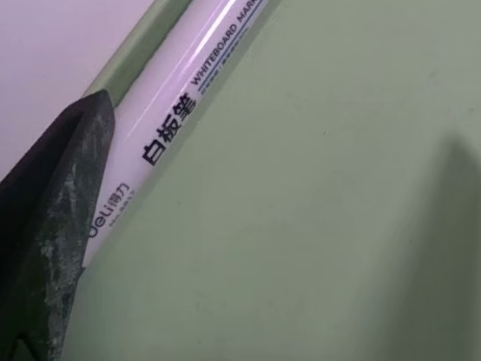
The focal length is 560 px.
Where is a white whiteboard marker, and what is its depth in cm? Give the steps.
Pixel: (171, 85)
Edge pixels: (153, 55), (206, 93)
Span in the image = √((206 - 153)² + (93 - 55)²) = 65 px
Physical span ≈ 1.6 cm
Depth = focal length × physical span / span in the image = 560 × 1.6 / 65 = 13.8 cm
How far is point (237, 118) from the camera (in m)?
0.149
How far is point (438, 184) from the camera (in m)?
0.144
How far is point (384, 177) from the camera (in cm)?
14.4
